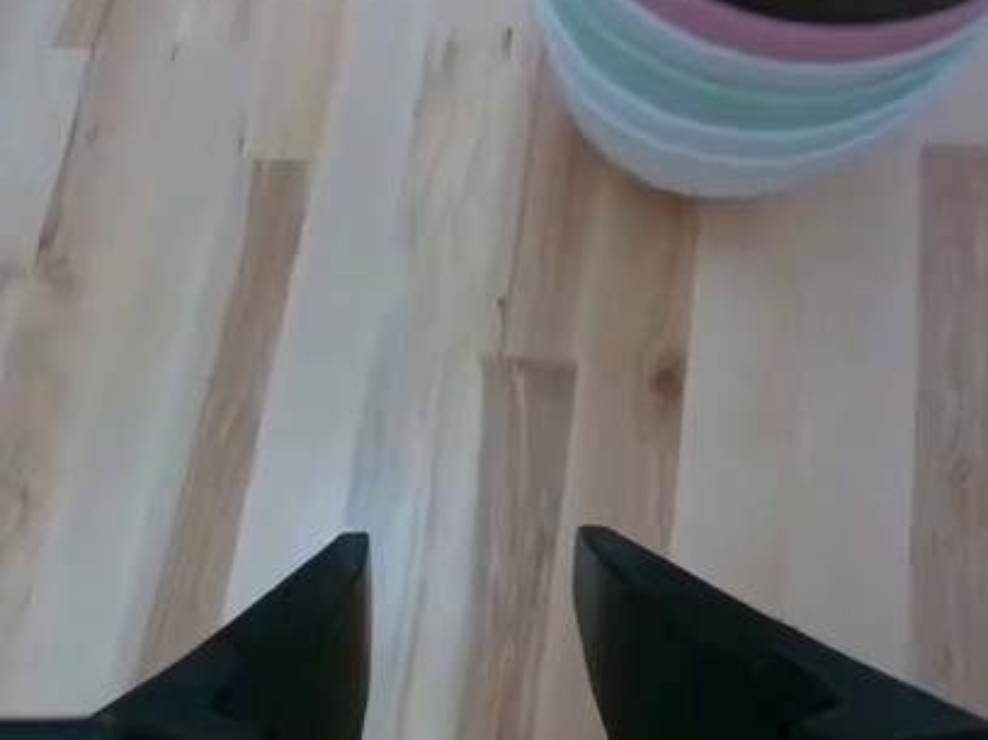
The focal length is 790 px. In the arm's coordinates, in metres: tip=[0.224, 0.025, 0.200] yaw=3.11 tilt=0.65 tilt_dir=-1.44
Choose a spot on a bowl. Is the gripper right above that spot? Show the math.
Bowl: at (763, 35)
Where the gripper would land: (491, 628)
Offset right in the image: about 0.081 m
Offset up in the image: about 0.150 m
Image right, in the arm's axes = (cos(yaw), sin(yaw)) = (cos(3.11), sin(3.11)) = (-1.000, 0.032)
Image up, in the arm's axes = (-sin(yaw), cos(yaw)) = (-0.032, -1.000)
Move = offset right * image right + offset up * image up = 0.081 * (-1.000, 0.032) + 0.150 * (-0.032, -1.000) = (-0.086, -0.147) m
Target = tip + move = (0.224, 0.025) + (-0.086, -0.147) = (0.138, -0.122) m
Length of the move = sqrt((-0.086)^2 + (-0.147)^2) = 0.170 m
Lined up (within 0.02 m)? 0.170 >= 0.02, so no
